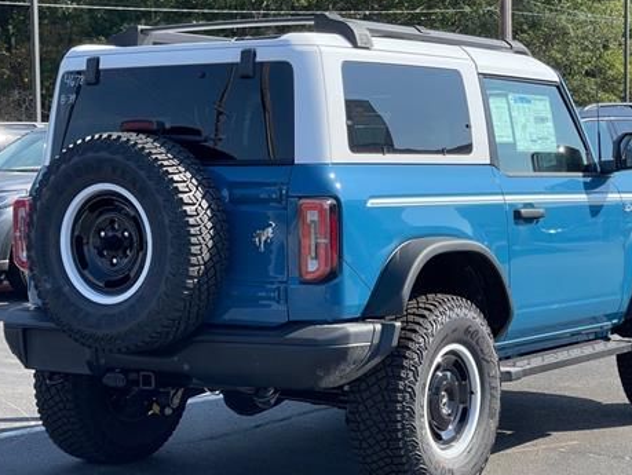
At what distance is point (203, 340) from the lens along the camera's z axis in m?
5.82

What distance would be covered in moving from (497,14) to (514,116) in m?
44.0

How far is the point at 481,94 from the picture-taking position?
6.84 m

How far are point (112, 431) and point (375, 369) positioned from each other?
5.74ft

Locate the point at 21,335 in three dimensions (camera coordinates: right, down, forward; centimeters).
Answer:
(-137, 45, 641)

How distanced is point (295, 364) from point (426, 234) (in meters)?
0.93

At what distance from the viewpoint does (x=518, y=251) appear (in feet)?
22.2

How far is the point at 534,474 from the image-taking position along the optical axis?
6.73 meters

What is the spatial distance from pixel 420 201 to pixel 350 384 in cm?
87

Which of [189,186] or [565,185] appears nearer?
[189,186]

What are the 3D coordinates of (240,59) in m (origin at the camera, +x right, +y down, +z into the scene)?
(-0.33, -0.78, 6.06)

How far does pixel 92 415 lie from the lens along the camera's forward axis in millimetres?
6968

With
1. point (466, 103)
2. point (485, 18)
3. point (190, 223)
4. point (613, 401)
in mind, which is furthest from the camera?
point (485, 18)

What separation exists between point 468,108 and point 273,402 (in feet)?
5.65

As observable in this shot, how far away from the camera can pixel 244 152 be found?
601cm

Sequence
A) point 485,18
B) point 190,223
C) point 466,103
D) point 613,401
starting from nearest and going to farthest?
1. point 190,223
2. point 466,103
3. point 613,401
4. point 485,18

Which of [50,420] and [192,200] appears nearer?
[192,200]

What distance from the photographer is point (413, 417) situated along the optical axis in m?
5.93

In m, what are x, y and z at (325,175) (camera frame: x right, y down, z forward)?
(0.04, -0.26, 5.74)

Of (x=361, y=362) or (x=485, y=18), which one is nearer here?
(x=361, y=362)

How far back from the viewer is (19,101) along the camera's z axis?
1955 inches

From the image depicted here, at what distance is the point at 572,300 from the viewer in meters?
7.28

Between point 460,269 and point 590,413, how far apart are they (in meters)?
2.10
